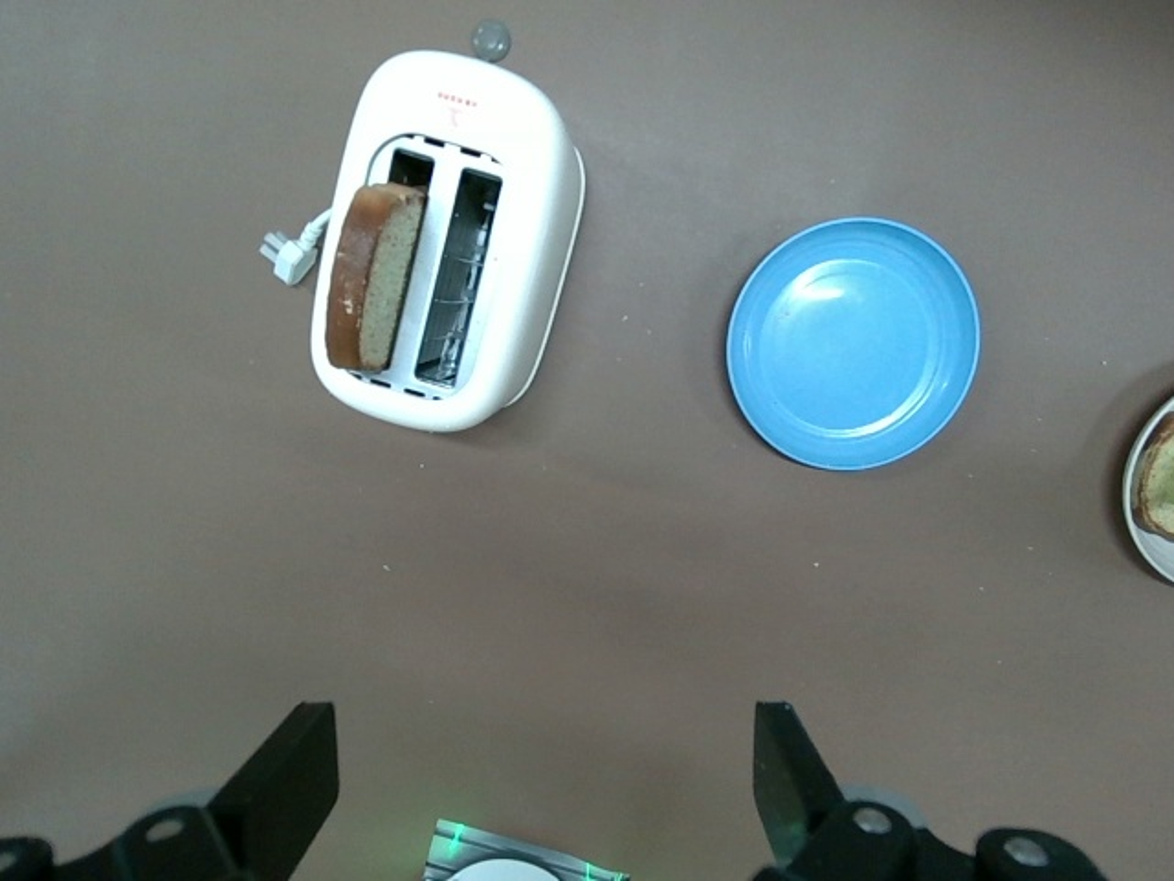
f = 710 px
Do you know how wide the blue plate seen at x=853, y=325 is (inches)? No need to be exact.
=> Approximately 8 in.
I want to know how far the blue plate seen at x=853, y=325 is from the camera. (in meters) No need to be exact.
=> Close to 0.57 m.
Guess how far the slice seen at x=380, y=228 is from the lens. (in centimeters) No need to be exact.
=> Roughly 36 cm.
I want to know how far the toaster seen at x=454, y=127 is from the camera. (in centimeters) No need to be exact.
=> It's roughly 40 cm from the lens.
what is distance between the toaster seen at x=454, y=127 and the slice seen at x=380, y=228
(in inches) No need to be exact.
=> 4 in
